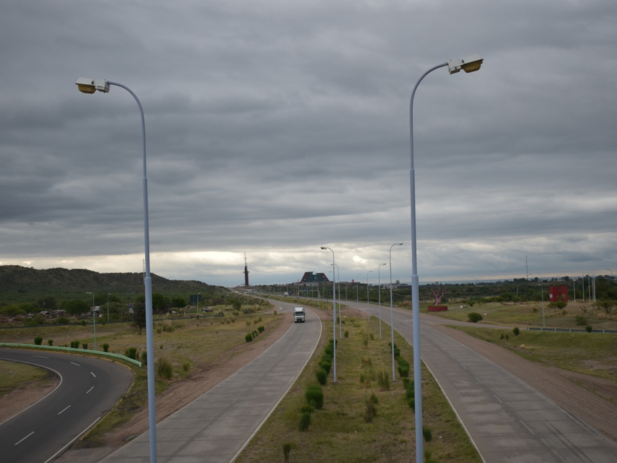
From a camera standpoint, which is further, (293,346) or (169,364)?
(293,346)

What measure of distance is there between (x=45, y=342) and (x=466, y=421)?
66237 millimetres

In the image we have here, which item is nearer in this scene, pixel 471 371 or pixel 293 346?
pixel 471 371

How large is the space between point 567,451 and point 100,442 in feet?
65.5

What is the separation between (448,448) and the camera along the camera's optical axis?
75.2ft

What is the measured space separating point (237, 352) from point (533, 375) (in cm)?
2974

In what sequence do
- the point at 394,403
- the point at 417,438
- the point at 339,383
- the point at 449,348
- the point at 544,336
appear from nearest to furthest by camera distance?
the point at 417,438 < the point at 394,403 < the point at 339,383 < the point at 449,348 < the point at 544,336

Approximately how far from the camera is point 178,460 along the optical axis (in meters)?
21.4

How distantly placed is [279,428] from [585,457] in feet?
42.5

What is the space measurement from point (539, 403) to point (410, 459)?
429 inches

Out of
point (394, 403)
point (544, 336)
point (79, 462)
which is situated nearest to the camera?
point (79, 462)

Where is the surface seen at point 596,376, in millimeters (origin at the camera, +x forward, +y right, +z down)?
(42477, 22144, 11171)

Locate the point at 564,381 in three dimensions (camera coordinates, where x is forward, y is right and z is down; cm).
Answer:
(3623, 1681, 990)

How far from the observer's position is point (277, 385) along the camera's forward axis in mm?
36647

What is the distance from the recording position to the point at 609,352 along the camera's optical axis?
185 ft

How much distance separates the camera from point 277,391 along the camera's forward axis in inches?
1372

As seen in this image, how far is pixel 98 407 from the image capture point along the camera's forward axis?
32315 mm

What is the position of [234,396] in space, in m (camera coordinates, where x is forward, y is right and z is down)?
(33.71, -4.59, 10.22)

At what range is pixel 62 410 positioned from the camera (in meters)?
32.1

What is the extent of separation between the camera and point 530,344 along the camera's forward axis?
213 feet

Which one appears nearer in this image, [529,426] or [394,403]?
[529,426]

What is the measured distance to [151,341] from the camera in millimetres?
14144

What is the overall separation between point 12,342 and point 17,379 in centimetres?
3817
